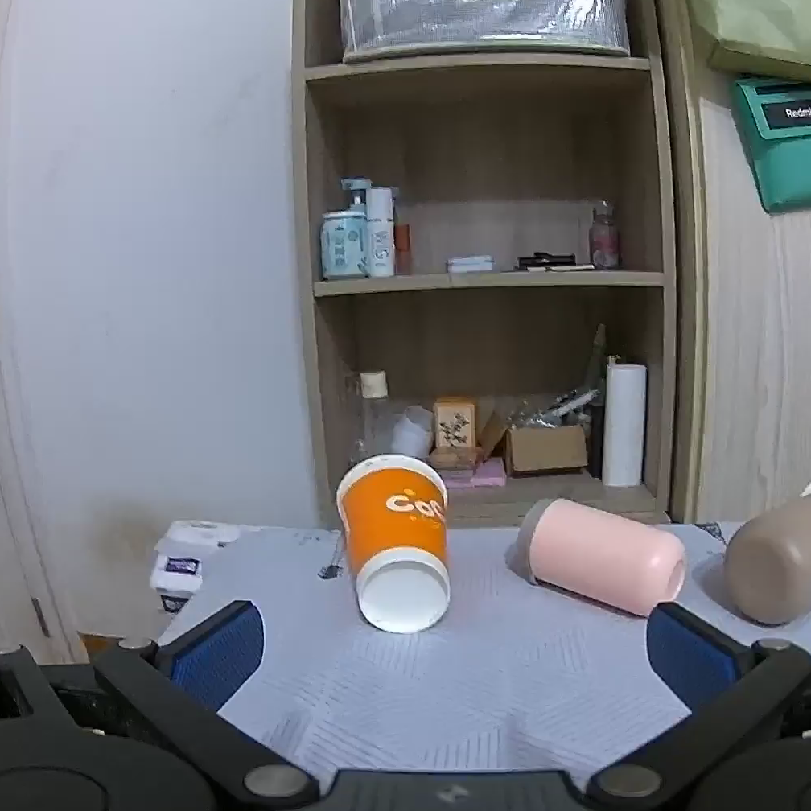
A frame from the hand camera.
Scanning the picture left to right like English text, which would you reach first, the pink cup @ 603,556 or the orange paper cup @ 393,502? the orange paper cup
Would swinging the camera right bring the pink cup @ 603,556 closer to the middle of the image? yes
